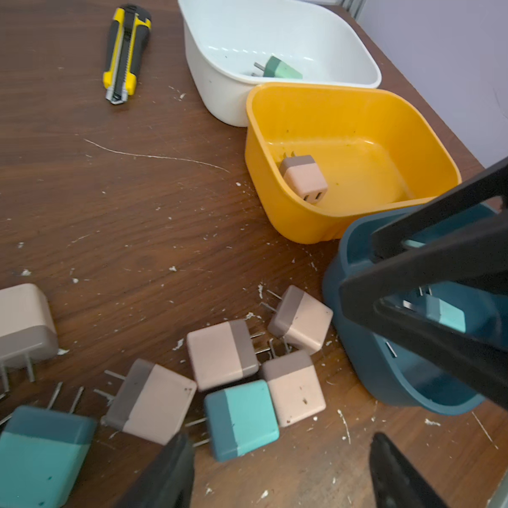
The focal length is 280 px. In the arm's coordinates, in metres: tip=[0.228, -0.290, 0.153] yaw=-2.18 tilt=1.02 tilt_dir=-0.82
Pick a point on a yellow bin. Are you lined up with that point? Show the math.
Yellow bin: at (376, 145)
Where the gripper would land if lowered vertically: (223, 444)
Offset right in the image: about 0.191 m
Offset up in the image: about 0.353 m
Image right, in the arm's axes = (cos(yaw), sin(yaw)) = (cos(-2.18), sin(-2.18)) = (-0.572, -0.820)
Image up, in the arm's axes = (-sin(yaw), cos(yaw)) = (0.820, -0.572)
Move = offset right * image right + offset up * image up = 0.191 * (-0.572, -0.820) + 0.353 * (0.820, -0.572) = (0.180, -0.359) m
Goal = tip + move = (0.228, -0.290) + (0.180, -0.359) = (0.408, -0.649) m
Distance to move = sqrt(0.180^2 + (-0.359)^2) = 0.402 m
Lined up (within 0.02 m)? 0.402 >= 0.02, so no
